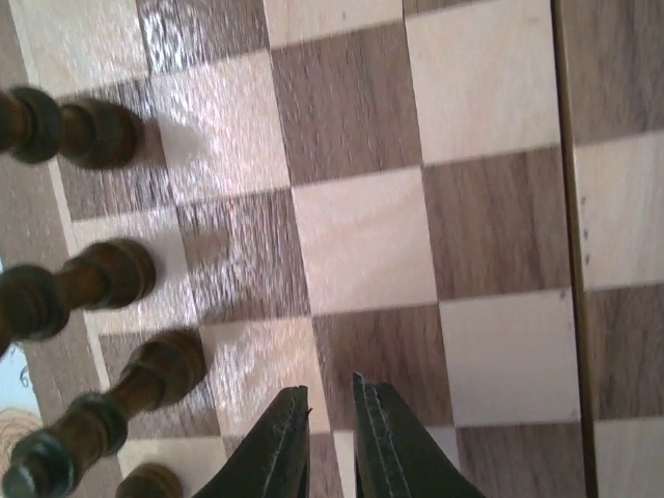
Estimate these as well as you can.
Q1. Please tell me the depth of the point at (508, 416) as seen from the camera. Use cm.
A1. 10.2 cm

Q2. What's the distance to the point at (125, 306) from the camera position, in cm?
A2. 10.7 cm

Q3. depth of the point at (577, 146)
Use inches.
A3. 3.6 in

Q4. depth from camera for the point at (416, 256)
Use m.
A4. 0.100 m

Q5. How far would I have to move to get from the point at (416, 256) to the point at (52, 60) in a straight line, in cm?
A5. 10.0 cm

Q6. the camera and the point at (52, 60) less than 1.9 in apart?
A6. No

